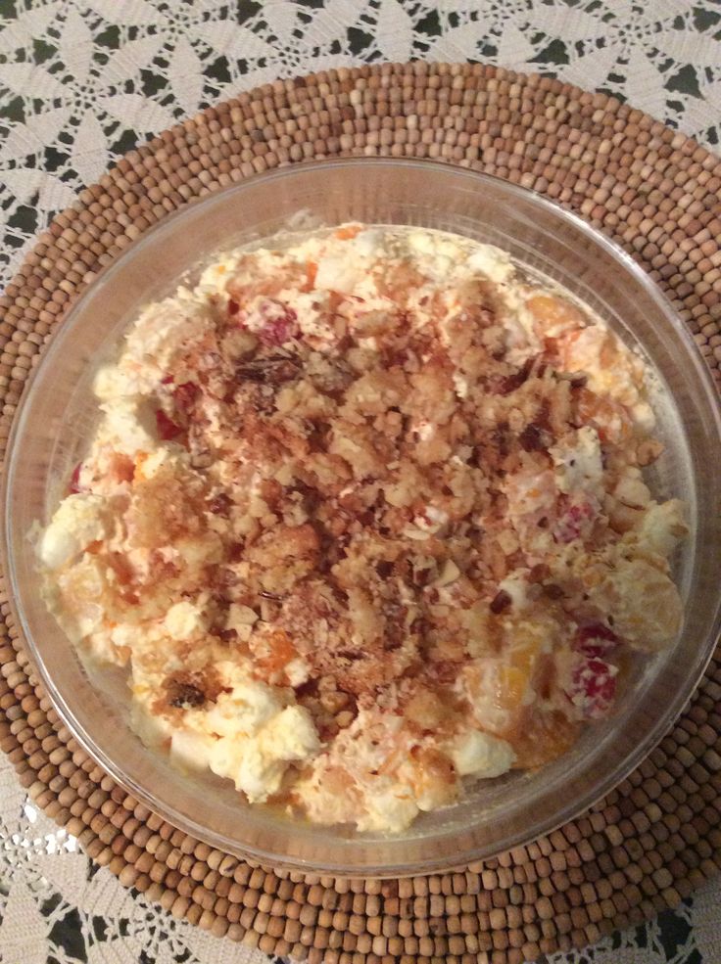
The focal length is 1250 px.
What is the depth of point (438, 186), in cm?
41.9
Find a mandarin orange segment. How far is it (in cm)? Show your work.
Position in the image: (544, 739)
Edges: (513, 763), (573, 721)
Span in the image = sqrt((573 - 513)**2 + (763 - 721)**2) = 73 px
Actual span ~ 2.2 cm
Distance from the camera = focal length * actual span / span in the image = 1250 * 2.2 / 73 = 37.7 cm
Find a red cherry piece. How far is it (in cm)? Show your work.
Position in the image: (593, 686)
Edges: (592, 658), (594, 718)
Span in the image = sqrt((594 - 592)**2 + (718 - 658)**2) = 60 px
Actual span ~ 1.8 cm
Distance from the camera = focal length * actual span / span in the image = 1250 * 1.8 / 60 = 37.5 cm
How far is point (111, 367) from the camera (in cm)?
42.1
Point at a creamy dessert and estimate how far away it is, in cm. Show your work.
Position in the image: (365, 523)
Edges: (42, 576), (654, 459)
Span in the image = sqrt((654 - 42)**2 + (576 - 459)**2) = 623 px
Actual span ~ 19.6 cm
Distance from the camera = focal length * actual span / span in the image = 1250 * 19.6 / 623 = 39.3 cm
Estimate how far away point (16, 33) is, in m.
0.473
